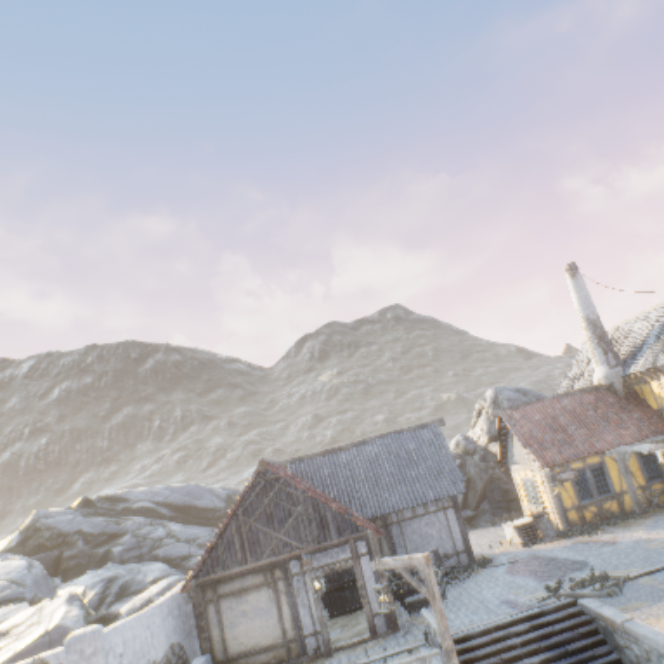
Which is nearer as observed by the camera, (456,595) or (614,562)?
(614,562)

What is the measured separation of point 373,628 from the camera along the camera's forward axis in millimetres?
17133

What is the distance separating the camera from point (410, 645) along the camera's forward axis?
15570 millimetres

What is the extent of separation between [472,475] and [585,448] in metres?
9.78

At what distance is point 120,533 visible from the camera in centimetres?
3282

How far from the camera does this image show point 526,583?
1843cm

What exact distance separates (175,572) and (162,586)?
3030 millimetres

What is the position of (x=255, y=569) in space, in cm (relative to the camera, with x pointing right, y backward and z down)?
(-230, -1747, 735)

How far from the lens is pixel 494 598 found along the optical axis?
17733mm

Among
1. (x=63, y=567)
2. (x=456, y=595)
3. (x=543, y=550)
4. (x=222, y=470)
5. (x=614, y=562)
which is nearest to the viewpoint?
(x=614, y=562)

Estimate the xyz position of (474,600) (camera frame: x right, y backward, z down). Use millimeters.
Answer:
(4707, -18159, 8816)

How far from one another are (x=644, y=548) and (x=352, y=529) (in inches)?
397

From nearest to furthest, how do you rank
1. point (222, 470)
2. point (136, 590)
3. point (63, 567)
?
point (136, 590), point (63, 567), point (222, 470)

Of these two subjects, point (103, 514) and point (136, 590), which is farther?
point (103, 514)

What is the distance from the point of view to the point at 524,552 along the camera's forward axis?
22.7 m

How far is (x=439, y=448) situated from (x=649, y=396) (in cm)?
1052

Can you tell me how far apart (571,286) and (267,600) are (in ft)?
69.2

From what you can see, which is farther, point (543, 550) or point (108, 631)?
point (543, 550)

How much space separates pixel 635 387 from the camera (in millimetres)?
26481

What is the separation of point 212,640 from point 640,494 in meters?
18.4

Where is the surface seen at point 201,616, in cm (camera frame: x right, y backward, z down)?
(-387, -1717, 859)

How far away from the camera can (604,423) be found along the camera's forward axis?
25.3 meters

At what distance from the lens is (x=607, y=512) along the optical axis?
23.6m
